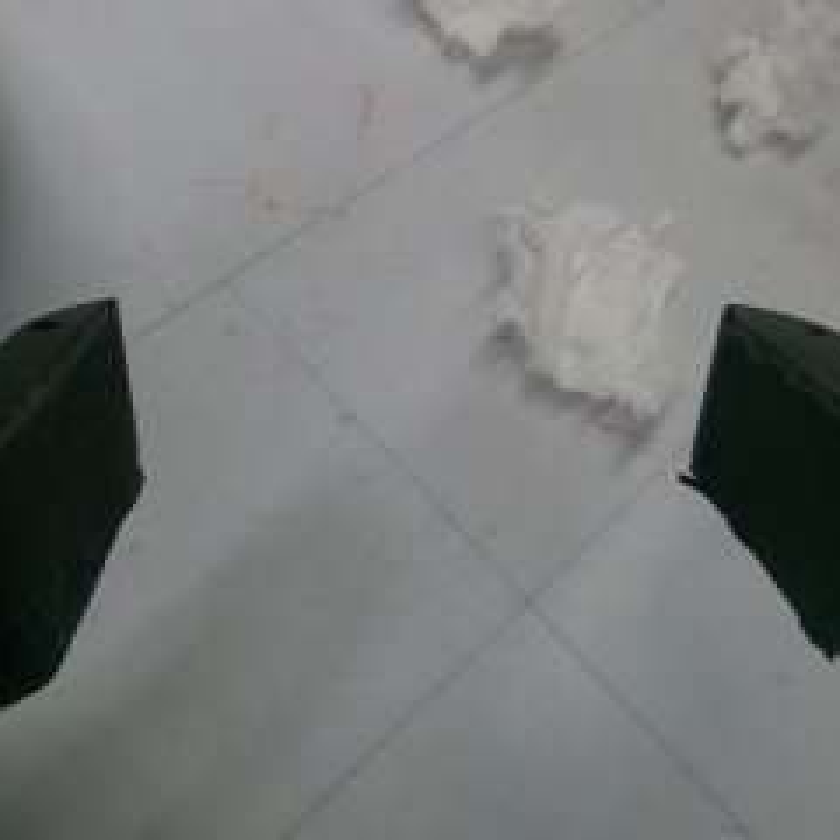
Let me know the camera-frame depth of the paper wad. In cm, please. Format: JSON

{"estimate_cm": 16.4}

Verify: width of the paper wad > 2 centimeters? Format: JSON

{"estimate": true}

